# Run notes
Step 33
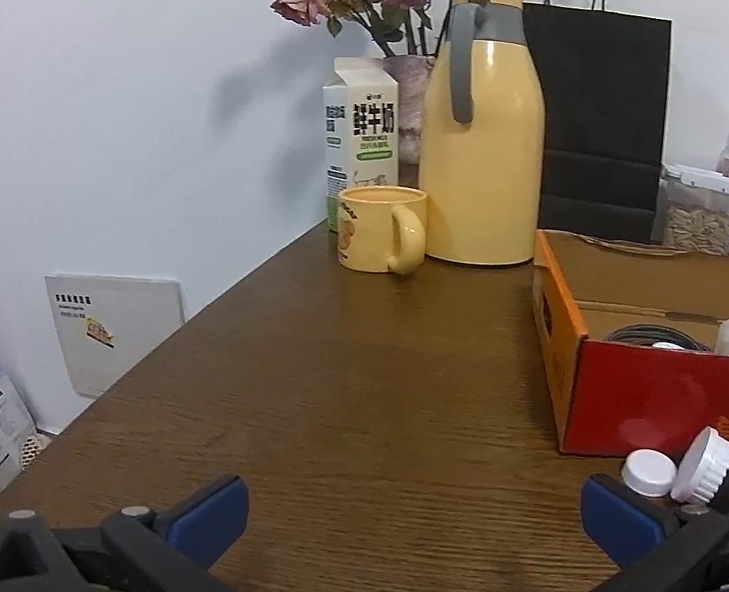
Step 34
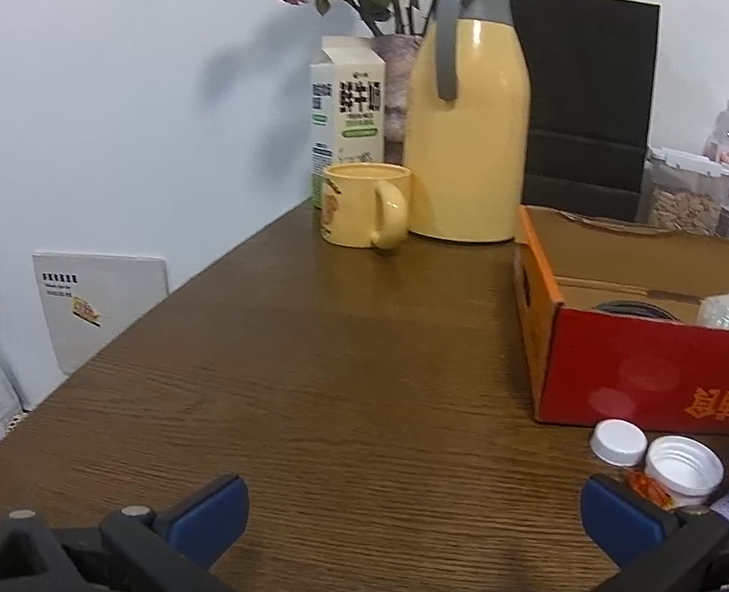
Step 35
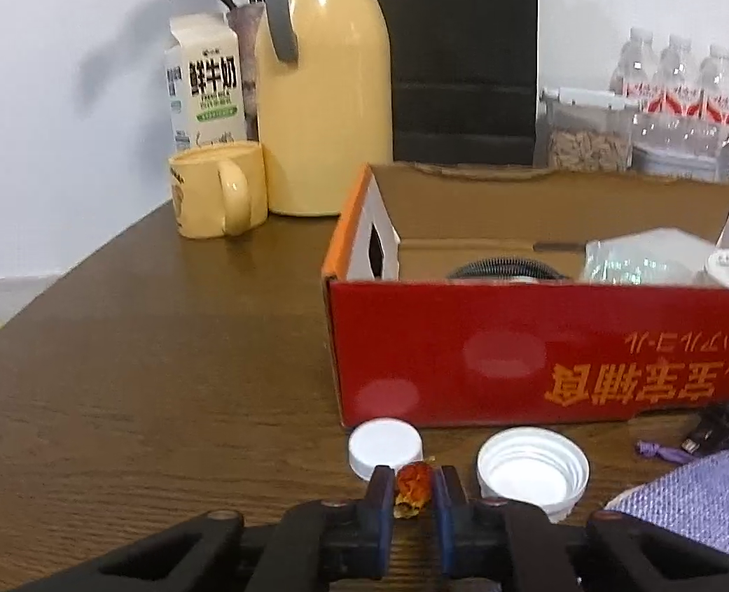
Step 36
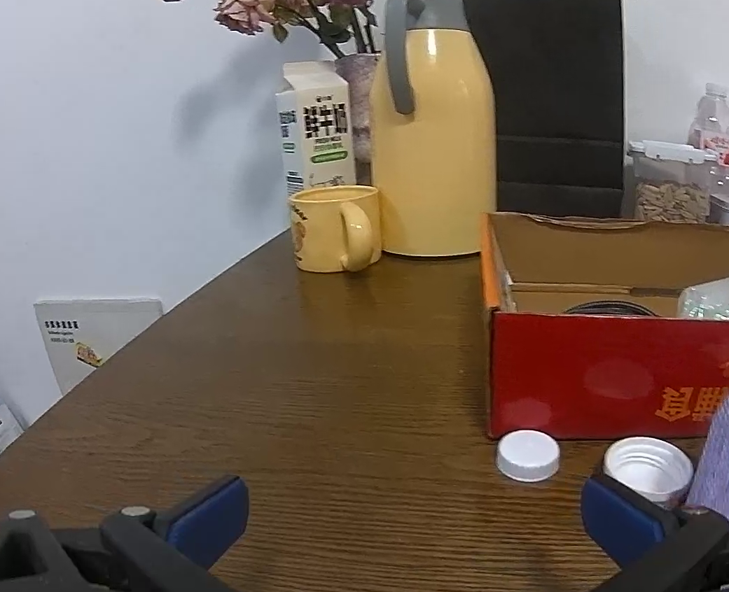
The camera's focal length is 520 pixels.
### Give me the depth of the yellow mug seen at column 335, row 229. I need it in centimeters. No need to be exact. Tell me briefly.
Roughly 52 centimetres from the viewpoint.

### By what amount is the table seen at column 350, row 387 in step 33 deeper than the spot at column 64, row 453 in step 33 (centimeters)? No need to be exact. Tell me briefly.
The table seen at column 350, row 387 in step 33 is farther by 7 centimetres.

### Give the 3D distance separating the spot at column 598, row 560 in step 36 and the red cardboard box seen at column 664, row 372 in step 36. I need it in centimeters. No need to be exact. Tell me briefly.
I get 10 centimetres.

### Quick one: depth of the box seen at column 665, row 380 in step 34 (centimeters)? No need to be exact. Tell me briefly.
Approximately 24 centimetres.

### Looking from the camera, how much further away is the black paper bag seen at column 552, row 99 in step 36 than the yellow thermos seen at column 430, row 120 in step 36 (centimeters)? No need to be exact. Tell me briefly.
9 centimetres, approximately.

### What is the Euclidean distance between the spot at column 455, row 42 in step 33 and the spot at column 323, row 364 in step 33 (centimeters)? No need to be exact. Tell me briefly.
~33 centimetres

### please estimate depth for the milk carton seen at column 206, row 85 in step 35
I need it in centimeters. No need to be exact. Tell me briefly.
I'd say 56 centimetres.

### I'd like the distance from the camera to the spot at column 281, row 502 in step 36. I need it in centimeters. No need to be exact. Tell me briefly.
About 23 centimetres from the camera.

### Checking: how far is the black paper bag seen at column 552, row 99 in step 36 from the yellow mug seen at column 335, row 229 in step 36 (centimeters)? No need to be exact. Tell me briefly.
Close to 34 centimetres.

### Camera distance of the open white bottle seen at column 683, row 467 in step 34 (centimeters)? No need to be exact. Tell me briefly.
About 21 centimetres.

